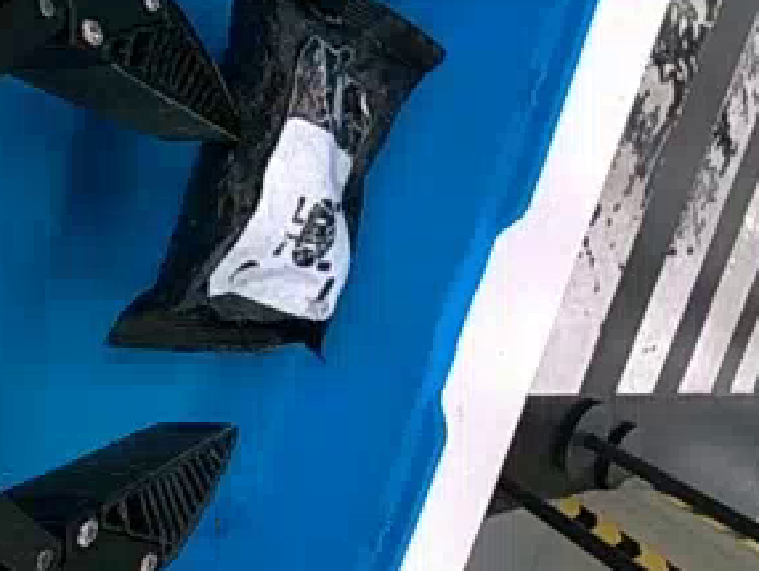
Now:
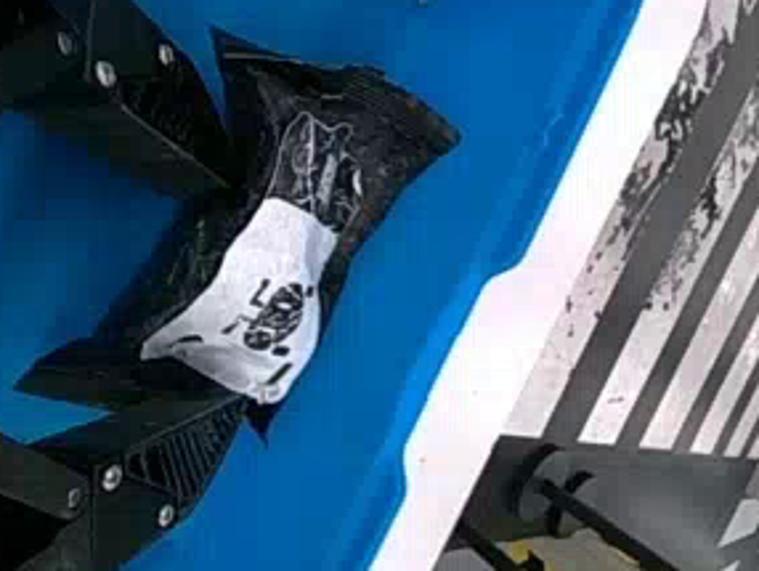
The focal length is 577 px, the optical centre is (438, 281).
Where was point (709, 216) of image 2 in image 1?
[725, 153]
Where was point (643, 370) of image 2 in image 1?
[674, 316]
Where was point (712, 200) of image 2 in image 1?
[726, 136]
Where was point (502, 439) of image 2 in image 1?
[534, 399]
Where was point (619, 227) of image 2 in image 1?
[634, 175]
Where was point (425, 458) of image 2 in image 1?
[462, 407]
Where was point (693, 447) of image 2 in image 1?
[734, 388]
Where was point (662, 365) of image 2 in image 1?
[692, 309]
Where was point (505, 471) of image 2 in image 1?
[546, 430]
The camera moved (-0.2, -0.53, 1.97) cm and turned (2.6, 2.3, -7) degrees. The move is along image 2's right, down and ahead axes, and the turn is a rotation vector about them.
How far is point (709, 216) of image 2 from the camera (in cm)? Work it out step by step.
Same point in image 1: (725, 153)
Lens distortion: small
Without the rotation = (725, 153) rotated by (-2.6, -2.3, 7) degrees = (706, 216)
Shift in x = 706 − 709 = -3 px, too small to triangulate
Depth by eye ≈ 247.0 cm
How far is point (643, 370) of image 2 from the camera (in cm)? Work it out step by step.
Same point in image 1: (674, 316)
Lens distortion: small
Without the rotation = (674, 316) rotated by (-2.6, -2.3, 7) degrees = (641, 368)
Shift in x = 641 − 643 = -2 px, too small to triangulate
Depth by eye ≈ 259.3 cm
